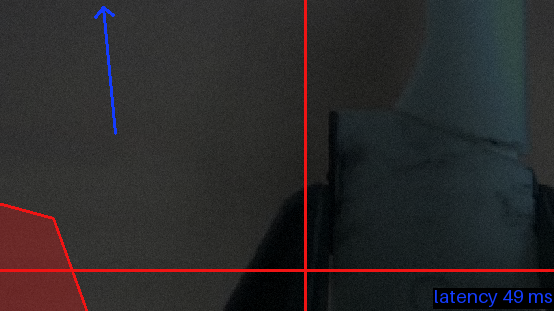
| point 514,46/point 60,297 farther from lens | point 60,297 |
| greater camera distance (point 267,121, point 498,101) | point 267,121 |
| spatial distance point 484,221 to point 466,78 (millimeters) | 36 |
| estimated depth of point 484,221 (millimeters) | 128 |
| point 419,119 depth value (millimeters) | 140 |
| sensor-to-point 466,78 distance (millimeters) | 138 |
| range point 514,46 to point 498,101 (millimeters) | 16 |
